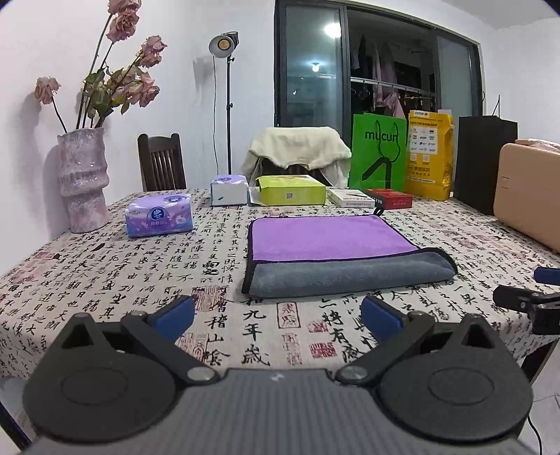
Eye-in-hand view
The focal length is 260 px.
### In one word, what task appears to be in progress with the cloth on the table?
Folding

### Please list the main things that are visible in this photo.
A patterned table holds a vase of flowers, several boxes and packages, and a folded purple and grey cloth, with a chair, a stand and a wardrobe behind it.

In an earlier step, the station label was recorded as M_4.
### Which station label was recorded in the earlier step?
Station label M_4

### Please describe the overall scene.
A table with a patterned covering stands in a white-walled room, with a purple and grey cloth laid out on it and two black gripper fingers in the foreground. Boxes, packages and a vase of pink flowers are arranged around the cloth. Behind the table are a wooden chair, a stand and a wardrobe with clothes hanging inside.

### Am I right that the point at (412, 53) is closer to the camera than the flower vase at (82, 177), or not?
nope

